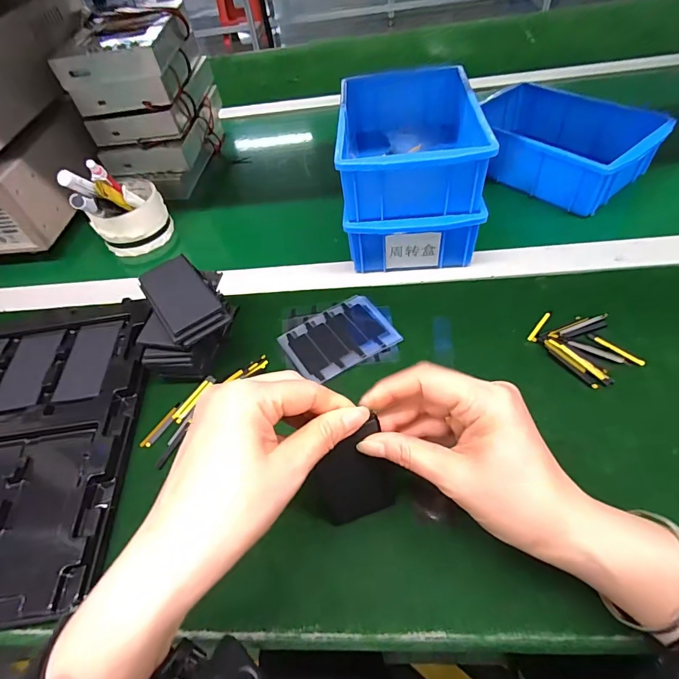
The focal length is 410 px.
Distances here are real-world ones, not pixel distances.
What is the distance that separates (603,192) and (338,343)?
0.342 metres

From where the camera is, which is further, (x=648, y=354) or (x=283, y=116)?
(x=283, y=116)

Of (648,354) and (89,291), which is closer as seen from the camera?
(648,354)

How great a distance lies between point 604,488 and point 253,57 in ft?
3.459

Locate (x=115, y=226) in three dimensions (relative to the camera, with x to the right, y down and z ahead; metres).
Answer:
(-0.263, -0.132, 0.481)

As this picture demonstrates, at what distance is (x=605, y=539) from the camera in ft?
0.631

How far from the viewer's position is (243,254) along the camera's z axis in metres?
0.762

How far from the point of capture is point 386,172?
350 mm

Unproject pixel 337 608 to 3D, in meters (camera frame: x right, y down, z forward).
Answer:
(-0.001, 0.171, 0.260)

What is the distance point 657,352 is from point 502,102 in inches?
15.98

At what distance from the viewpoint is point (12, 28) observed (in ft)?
1.541

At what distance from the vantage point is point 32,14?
499mm

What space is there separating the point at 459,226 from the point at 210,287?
0.777 ft

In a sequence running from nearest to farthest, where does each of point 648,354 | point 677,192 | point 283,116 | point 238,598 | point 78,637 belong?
point 78,637, point 238,598, point 648,354, point 677,192, point 283,116

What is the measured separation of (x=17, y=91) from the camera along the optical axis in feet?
1.557

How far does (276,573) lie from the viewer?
0.274 meters

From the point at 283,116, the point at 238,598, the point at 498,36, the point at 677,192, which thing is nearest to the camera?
the point at 238,598

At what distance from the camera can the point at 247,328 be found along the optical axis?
409 millimetres

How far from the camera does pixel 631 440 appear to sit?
0.301 m

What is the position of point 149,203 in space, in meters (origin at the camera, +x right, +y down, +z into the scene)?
(-0.229, -0.164, 0.494)

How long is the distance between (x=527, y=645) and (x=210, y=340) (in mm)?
328

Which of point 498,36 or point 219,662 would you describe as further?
point 498,36

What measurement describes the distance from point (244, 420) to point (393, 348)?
0.208 metres
